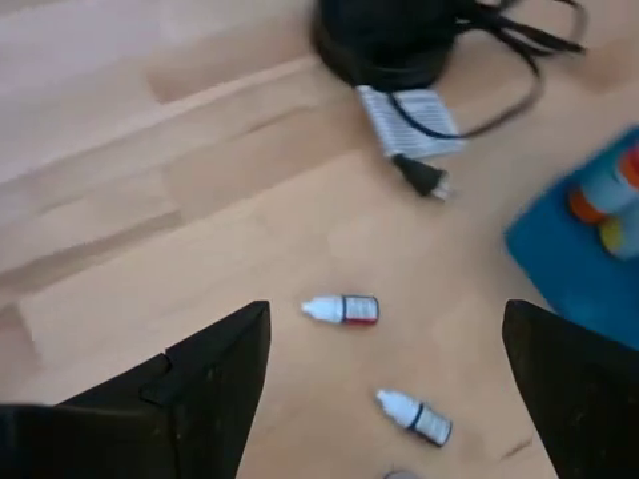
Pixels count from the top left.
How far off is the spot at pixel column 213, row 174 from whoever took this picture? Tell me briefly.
About 31.3 cm from the camera.

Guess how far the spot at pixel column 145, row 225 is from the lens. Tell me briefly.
Approximately 29.4 cm.

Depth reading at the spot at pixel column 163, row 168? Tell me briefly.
Maybe 30.9 cm.

